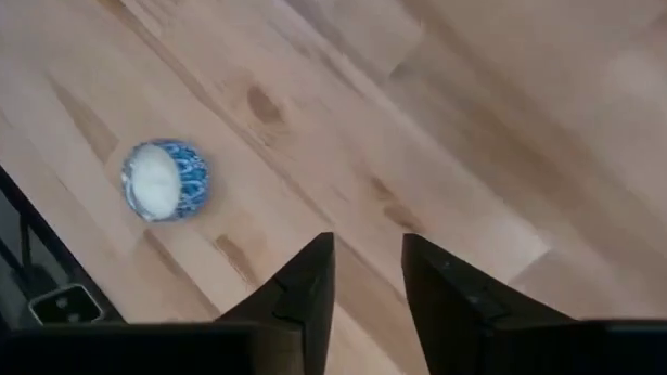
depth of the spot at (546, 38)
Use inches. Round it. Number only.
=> 8
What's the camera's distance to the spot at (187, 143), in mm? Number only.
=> 286
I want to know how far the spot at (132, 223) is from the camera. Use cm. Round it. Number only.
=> 32
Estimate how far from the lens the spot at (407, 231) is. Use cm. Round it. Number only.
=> 24
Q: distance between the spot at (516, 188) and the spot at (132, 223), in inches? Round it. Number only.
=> 12
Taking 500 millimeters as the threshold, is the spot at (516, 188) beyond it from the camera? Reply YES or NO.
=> NO
